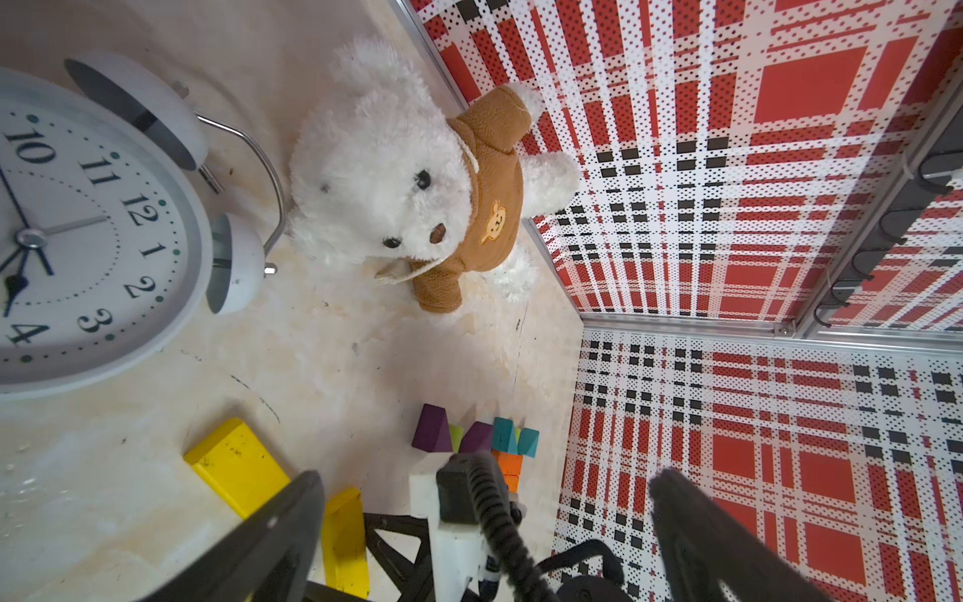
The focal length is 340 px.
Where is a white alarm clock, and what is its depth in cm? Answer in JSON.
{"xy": [108, 247], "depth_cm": 13.3}
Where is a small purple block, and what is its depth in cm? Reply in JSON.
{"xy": [433, 435], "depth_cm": 34.1}
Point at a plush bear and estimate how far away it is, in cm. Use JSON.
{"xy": [416, 186], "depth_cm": 21.7}
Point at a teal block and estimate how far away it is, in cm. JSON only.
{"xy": [529, 435], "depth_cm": 55.9}
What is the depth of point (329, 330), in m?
0.263
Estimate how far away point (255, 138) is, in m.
0.213
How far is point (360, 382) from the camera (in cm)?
29.0
